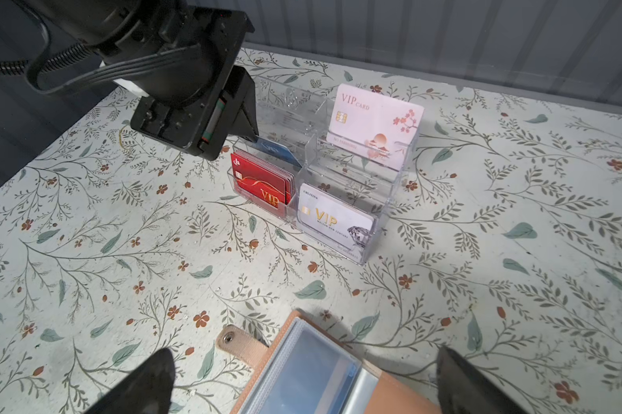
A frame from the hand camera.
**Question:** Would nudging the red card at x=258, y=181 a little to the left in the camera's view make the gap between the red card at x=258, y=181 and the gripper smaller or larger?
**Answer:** larger

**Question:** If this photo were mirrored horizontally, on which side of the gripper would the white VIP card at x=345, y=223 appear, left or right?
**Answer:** left

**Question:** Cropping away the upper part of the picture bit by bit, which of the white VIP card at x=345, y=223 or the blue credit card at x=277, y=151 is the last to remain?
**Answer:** the white VIP card

